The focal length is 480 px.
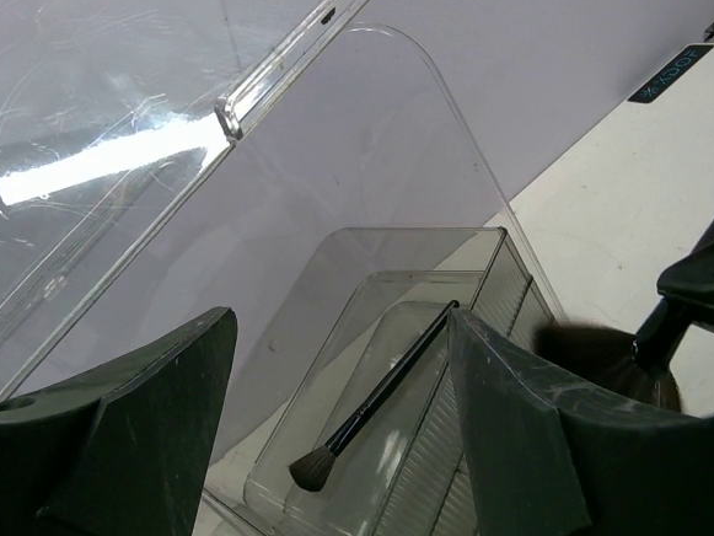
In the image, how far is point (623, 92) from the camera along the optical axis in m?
0.60

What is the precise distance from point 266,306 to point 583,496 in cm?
37.0

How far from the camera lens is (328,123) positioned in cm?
34.1

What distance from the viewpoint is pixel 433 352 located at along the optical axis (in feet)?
1.17

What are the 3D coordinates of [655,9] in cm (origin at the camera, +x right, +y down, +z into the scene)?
(35.5, -30.8, 56.6)

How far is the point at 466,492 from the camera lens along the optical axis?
30.2 cm

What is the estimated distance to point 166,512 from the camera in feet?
0.33

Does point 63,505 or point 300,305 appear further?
point 300,305

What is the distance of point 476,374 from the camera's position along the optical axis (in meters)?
0.11

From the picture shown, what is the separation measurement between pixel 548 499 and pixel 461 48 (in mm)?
496

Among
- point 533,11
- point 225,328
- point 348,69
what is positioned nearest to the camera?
point 225,328

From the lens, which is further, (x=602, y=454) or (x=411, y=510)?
(x=411, y=510)

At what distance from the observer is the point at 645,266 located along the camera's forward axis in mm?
433

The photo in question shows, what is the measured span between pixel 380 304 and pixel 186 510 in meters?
0.36

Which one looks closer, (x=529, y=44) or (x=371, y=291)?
(x=371, y=291)

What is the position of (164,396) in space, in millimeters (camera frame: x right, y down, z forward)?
(-40, 26, 99)

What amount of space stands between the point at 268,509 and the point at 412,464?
153mm

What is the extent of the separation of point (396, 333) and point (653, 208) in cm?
28.3

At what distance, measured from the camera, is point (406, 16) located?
45.1cm

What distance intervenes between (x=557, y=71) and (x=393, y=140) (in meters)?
0.33

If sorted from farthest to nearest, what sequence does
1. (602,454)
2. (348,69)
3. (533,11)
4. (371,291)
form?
1. (533,11)
2. (371,291)
3. (348,69)
4. (602,454)

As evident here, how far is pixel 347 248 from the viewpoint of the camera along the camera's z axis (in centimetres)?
44.1

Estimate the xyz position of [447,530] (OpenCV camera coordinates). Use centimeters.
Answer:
(5.5, 15.9, 29.1)
